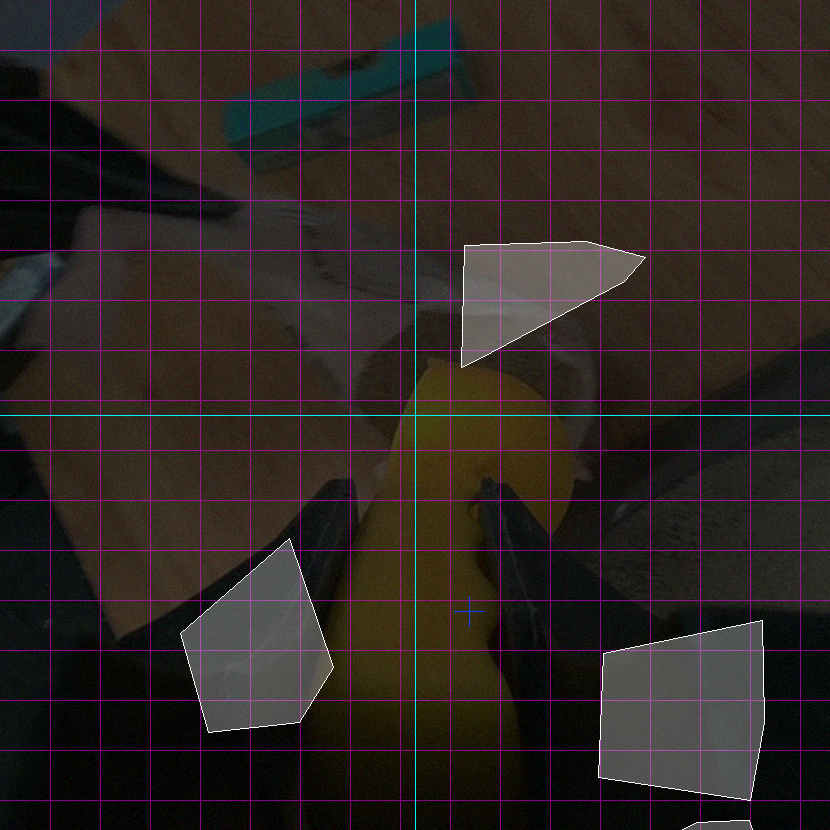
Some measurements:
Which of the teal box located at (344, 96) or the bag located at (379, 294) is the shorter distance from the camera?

The bag.

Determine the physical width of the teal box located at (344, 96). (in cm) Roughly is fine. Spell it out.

Five centimetres.

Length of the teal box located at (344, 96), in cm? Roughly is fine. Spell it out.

Eighteen centimetres.

